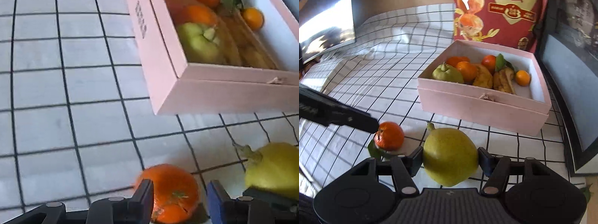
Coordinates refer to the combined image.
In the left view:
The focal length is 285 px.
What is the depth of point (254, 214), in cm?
8.9
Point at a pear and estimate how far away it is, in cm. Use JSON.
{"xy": [282, 171], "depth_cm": 20.1}
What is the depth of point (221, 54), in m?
0.23
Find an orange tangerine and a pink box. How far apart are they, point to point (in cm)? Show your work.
Orange tangerine: at (174, 196), depth ≈ 17.9 cm
Pink box: at (234, 91), depth ≈ 25.0 cm
Difference across the image ≈ 9.1 cm
Depth difference = 25.0 - 17.9 = 7.1 cm
Straight-line distance = sqrt(difference across the image^2 + depth difference^2) = sqrt(9.1^2 + 7.1^2) = 11.5 cm
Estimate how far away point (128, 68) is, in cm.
26.5
